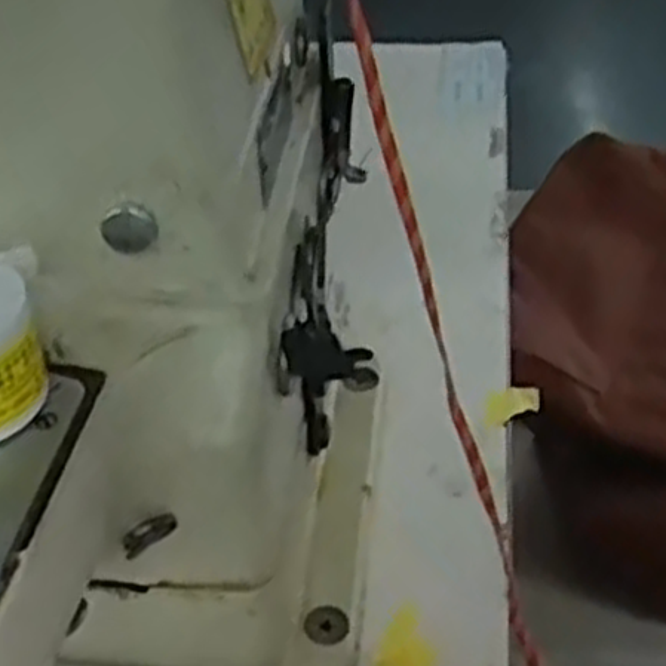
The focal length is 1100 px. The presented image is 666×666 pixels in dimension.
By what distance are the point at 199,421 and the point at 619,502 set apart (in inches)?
15.15

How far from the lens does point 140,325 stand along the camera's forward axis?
0.295 m

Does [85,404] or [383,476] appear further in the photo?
[383,476]

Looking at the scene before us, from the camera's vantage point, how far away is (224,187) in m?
0.286

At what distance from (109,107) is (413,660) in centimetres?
22.8

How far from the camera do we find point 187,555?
0.339 m

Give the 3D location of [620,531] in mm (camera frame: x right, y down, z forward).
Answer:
(161, 111, 628)

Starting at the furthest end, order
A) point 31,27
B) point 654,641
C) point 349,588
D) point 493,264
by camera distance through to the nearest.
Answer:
point 654,641, point 493,264, point 349,588, point 31,27

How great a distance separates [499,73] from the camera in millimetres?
691

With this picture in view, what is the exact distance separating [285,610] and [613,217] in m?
0.471

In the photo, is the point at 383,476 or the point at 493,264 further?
the point at 493,264

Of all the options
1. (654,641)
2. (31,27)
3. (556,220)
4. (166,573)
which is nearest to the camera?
(31,27)

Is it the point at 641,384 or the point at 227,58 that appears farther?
the point at 641,384

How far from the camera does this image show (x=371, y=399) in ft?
1.554

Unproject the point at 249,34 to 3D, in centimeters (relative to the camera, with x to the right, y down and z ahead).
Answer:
(-2.4, -8.5, 30.9)

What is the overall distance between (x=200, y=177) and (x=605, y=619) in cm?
45.8

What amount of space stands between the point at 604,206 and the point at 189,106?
544 mm

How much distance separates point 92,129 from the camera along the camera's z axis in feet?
0.914

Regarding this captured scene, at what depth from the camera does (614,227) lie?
0.759 meters

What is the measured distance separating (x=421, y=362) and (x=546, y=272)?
0.221 meters

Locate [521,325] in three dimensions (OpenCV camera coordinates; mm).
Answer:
(120, -5, 702)

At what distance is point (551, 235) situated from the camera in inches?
29.32

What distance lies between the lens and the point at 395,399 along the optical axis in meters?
0.477
